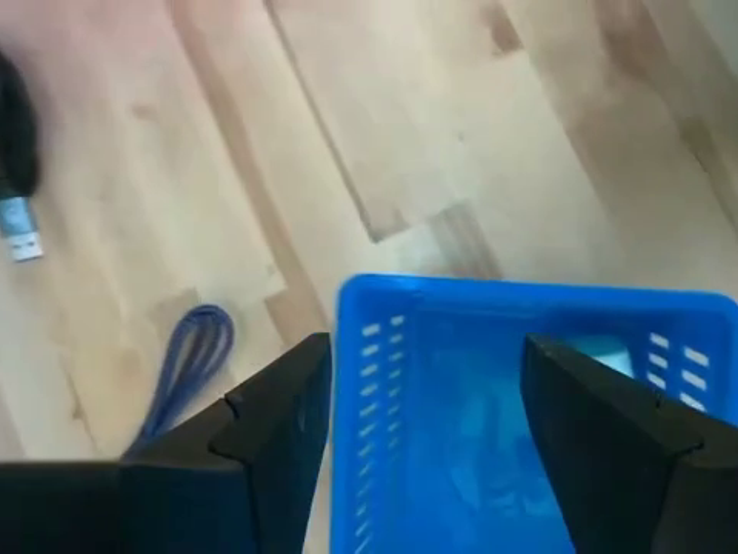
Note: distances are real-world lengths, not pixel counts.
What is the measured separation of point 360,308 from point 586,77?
0.403 ft

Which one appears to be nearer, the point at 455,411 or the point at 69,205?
the point at 455,411

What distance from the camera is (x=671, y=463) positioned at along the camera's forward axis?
2.35 inches

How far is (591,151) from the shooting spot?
7.31 inches

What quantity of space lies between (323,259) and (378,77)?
79 mm

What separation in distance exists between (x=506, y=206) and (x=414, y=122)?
0.167 ft

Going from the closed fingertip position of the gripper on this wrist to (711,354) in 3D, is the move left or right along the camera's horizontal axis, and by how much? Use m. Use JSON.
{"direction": "right", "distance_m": 0.079}

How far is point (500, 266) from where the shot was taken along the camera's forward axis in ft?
0.647

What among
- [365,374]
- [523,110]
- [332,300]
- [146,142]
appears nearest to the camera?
[365,374]

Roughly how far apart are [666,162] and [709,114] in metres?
0.021

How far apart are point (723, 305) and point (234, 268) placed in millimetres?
185

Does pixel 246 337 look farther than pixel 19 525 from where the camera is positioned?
Yes

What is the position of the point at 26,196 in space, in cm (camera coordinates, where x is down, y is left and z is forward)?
(-4.0, 17.0, 25.4)

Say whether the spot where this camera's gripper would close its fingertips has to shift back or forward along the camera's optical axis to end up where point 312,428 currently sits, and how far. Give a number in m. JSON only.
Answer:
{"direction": "back", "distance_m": 0.022}

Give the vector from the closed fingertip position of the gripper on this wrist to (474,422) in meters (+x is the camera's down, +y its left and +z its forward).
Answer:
(0.040, -0.028, 0.093)

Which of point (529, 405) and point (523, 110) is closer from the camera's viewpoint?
point (529, 405)

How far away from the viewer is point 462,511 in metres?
0.205

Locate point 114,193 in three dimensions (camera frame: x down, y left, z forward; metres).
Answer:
(-0.041, 0.123, 0.247)

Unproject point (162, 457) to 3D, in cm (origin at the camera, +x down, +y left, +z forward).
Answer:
(2.1, 2.4, 5.8)

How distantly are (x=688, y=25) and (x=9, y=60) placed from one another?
1.023ft

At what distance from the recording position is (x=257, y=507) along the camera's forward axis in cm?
6.1

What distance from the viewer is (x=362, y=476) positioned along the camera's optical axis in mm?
169

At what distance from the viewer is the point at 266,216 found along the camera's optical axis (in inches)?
8.85

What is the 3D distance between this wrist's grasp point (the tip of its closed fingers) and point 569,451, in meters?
0.034

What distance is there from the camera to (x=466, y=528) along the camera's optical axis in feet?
0.671

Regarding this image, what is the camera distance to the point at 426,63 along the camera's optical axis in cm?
20.2

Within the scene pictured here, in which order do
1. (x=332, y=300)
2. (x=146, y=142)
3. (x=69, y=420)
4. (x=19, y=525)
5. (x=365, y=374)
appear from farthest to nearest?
(x=69, y=420) → (x=146, y=142) → (x=332, y=300) → (x=365, y=374) → (x=19, y=525)
